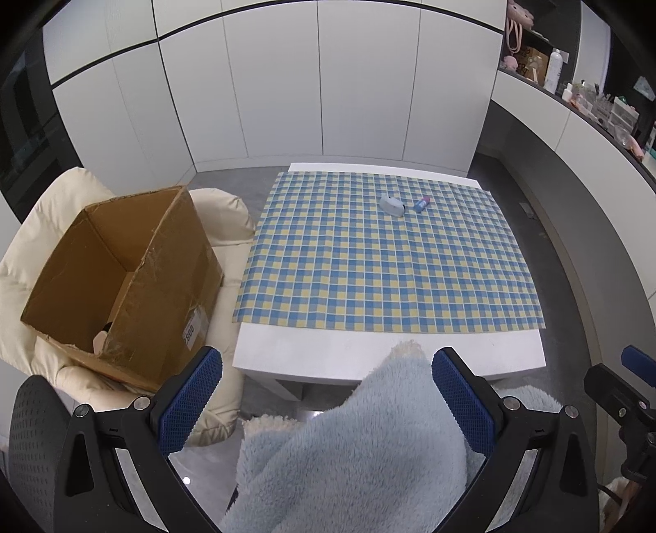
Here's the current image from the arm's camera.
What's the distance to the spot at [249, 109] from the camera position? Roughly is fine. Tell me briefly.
About 111 centimeters.
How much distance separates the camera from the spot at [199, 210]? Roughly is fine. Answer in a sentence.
The depth is 47 centimeters.
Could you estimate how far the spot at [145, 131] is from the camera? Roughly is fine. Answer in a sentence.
It's roughly 89 centimeters from the lens.
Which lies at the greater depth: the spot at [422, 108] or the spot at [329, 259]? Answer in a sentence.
The spot at [422, 108] is more distant.
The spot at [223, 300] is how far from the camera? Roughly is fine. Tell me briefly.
Maybe 46 centimeters.
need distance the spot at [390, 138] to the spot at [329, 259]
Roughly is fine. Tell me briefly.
Roughly 112 centimeters in a straight line.
